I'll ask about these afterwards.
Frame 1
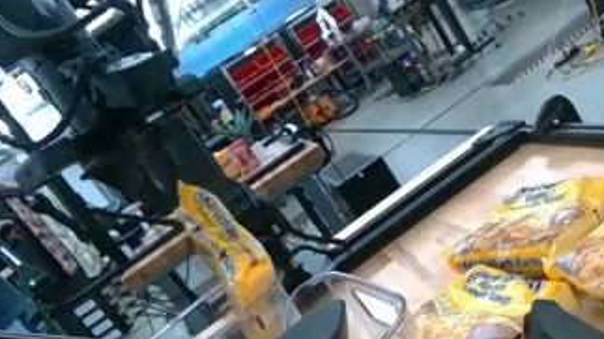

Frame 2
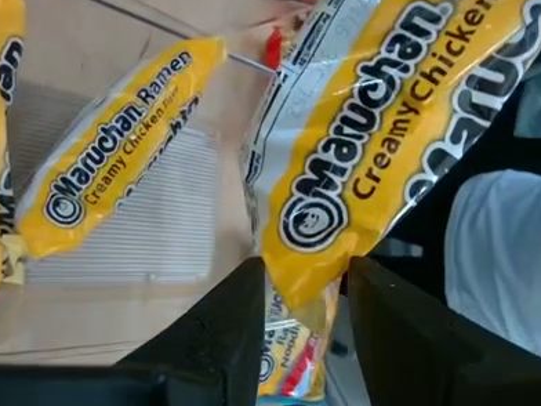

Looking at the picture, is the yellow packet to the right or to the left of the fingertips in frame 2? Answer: left
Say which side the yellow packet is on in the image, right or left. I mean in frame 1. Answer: right
